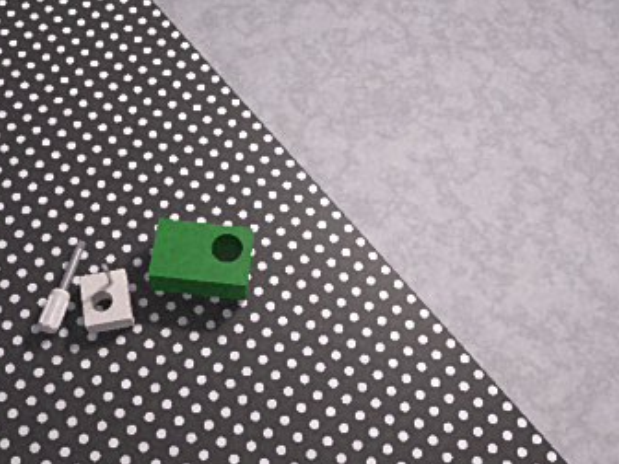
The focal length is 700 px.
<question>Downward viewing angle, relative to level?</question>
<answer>63 deg</answer>
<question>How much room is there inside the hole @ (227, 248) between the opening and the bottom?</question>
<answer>0.026 metres</answer>
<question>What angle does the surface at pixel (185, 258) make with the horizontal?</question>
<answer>0 deg</answer>
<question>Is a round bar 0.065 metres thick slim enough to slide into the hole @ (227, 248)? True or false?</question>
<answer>false</answer>
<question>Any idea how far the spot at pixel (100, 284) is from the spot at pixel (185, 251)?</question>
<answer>0.103 metres</answer>
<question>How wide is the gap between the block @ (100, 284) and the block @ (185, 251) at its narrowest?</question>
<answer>0.027 metres</answer>
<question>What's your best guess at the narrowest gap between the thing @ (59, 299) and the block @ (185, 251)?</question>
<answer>0.085 metres</answer>
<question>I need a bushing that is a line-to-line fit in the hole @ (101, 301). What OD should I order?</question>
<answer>0.025 metres</answer>
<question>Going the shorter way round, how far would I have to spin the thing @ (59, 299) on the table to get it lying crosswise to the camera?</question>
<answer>77 deg</answer>
